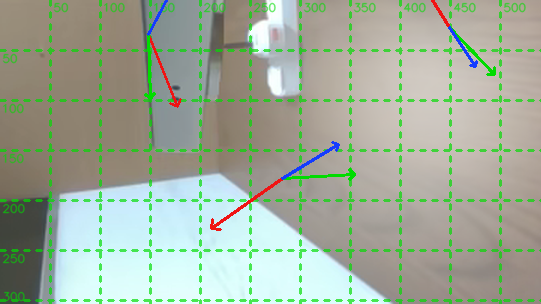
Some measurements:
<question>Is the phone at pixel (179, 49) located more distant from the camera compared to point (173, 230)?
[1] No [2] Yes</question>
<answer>1</answer>
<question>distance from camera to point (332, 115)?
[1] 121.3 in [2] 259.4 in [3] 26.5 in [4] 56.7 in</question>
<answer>3</answer>
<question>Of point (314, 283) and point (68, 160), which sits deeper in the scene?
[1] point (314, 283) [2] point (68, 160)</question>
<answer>2</answer>
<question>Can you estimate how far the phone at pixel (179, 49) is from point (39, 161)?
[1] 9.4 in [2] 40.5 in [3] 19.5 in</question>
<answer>2</answer>
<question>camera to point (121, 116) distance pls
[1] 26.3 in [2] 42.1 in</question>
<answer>2</answer>
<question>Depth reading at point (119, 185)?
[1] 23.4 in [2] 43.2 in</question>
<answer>2</answer>
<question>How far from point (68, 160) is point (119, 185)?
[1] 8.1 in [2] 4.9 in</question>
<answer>2</answer>
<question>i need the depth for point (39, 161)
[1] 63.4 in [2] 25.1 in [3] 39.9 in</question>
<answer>3</answer>
